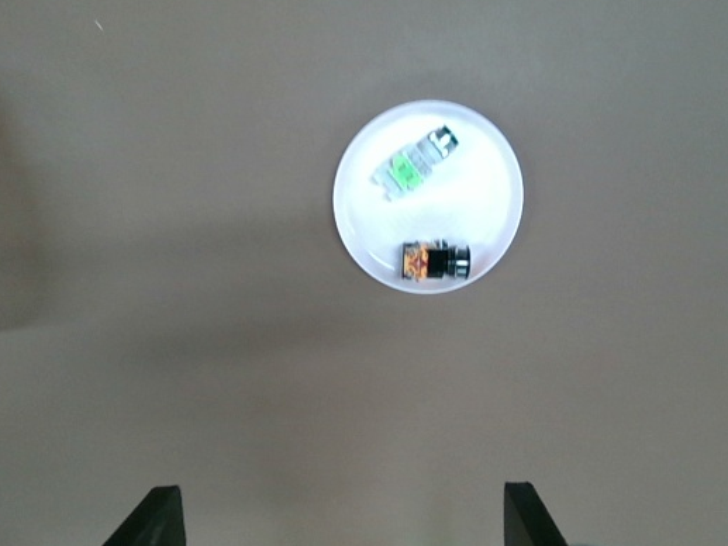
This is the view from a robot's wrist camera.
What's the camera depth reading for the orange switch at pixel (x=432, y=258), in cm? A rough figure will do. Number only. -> 53
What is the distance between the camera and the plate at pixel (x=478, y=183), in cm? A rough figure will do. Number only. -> 54
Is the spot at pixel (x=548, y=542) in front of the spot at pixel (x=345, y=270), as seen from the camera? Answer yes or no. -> Yes.
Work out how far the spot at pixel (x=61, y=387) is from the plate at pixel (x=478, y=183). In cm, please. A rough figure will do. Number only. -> 50
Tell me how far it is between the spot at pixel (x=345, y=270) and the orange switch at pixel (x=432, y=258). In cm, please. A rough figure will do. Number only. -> 9
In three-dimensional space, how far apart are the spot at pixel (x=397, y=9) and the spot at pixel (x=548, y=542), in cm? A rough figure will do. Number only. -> 49
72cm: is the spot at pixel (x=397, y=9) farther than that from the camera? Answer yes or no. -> No.
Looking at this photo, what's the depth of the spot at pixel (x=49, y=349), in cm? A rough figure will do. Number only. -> 59
